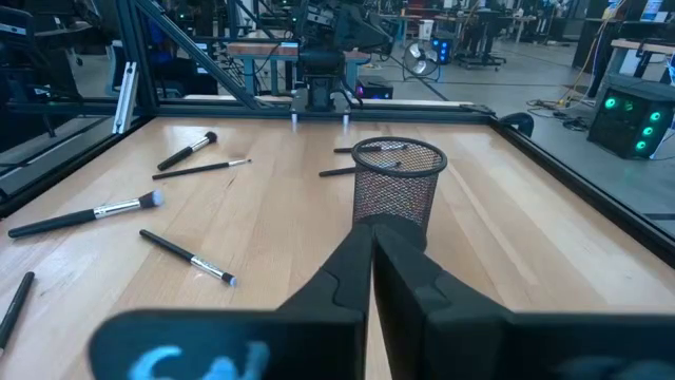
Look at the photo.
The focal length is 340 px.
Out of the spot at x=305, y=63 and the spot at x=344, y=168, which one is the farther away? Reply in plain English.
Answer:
Farther: the spot at x=305, y=63
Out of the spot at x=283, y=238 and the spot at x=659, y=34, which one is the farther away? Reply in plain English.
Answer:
Farther: the spot at x=659, y=34
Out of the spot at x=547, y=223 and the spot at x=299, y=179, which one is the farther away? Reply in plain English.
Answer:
Farther: the spot at x=299, y=179
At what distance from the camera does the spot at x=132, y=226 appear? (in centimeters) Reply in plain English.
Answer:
The spot at x=132, y=226 sits about 39.6 centimeters away.
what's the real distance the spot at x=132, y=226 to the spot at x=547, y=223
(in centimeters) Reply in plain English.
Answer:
I get 49.7 centimeters.
